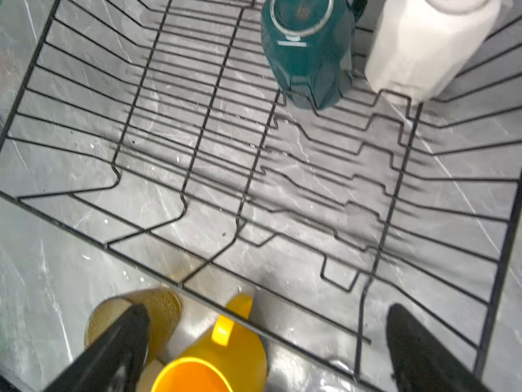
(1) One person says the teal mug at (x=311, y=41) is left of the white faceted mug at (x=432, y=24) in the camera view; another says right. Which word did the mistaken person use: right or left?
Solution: right
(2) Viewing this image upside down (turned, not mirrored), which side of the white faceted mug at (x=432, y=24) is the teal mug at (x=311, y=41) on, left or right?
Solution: right
